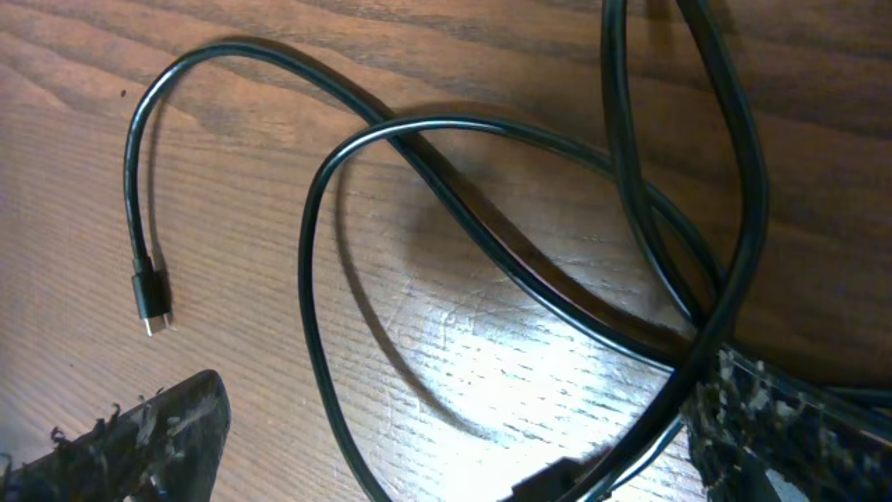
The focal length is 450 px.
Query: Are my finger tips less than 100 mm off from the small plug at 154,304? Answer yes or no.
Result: no
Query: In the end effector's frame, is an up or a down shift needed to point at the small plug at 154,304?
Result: down
